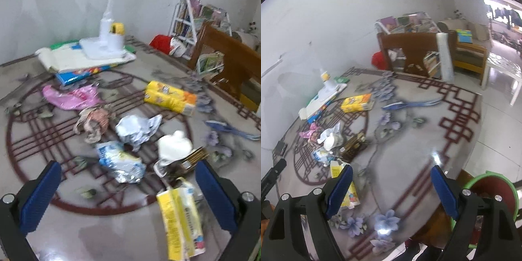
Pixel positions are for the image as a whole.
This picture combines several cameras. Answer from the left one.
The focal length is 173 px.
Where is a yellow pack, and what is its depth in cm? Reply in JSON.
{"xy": [169, 97], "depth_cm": 42.4}
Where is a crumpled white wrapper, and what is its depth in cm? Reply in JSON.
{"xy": [139, 128], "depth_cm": 31.0}
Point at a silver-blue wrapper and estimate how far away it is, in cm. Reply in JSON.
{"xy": [122, 162], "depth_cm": 27.3}
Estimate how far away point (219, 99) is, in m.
0.53
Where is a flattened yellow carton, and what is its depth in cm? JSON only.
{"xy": [182, 221], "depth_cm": 20.7}
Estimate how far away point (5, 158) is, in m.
0.26
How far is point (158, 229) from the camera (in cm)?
22.3
